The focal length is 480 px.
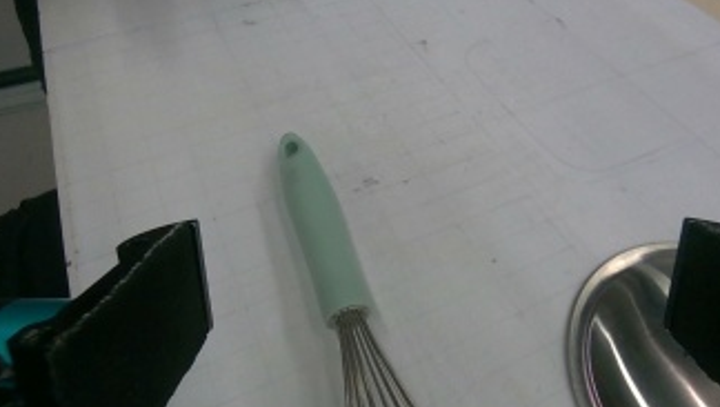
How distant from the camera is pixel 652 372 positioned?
20.2 cm

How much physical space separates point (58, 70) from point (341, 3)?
0.214 m

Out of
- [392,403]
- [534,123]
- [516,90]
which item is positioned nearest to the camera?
[392,403]

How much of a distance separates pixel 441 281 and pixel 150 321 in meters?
0.183

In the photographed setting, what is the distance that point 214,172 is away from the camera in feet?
0.939

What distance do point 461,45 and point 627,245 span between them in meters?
0.195

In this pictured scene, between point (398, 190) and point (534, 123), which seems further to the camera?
point (534, 123)

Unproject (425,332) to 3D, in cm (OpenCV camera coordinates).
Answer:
(3.1, 6.0, 22.2)

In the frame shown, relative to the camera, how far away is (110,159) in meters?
0.293

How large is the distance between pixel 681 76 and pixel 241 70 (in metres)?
0.319

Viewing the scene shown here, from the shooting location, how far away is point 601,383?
7.94 inches

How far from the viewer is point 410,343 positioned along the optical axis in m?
0.219

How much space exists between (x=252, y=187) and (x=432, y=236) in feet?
0.346

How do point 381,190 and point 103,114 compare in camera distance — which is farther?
point 103,114

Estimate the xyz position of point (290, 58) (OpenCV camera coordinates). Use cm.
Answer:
(-5.0, -10.4, 35.5)

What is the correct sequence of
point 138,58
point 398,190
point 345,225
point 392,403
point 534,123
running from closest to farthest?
1. point 392,403
2. point 345,225
3. point 398,190
4. point 534,123
5. point 138,58

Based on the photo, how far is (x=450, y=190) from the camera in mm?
276

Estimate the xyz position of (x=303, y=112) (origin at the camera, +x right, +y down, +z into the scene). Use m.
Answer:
(-0.036, -0.059, 0.318)

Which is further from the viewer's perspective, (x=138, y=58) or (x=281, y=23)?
(x=281, y=23)

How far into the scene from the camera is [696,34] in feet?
1.239

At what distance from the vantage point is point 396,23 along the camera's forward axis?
385 mm

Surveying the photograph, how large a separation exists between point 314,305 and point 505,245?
10.4 centimetres

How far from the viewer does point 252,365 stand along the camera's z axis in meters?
0.213
